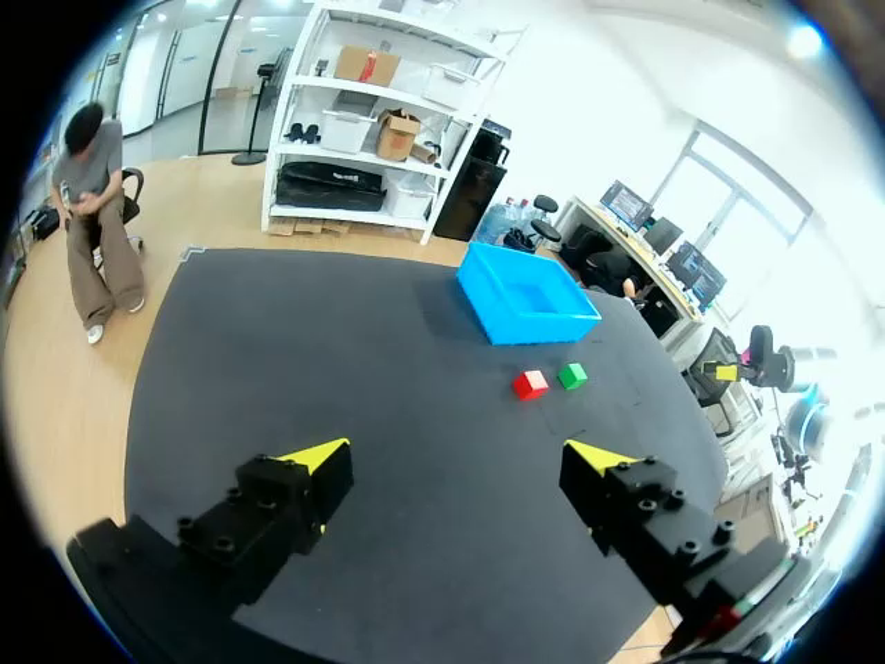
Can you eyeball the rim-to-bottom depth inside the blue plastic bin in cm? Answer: 7
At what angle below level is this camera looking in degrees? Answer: 41
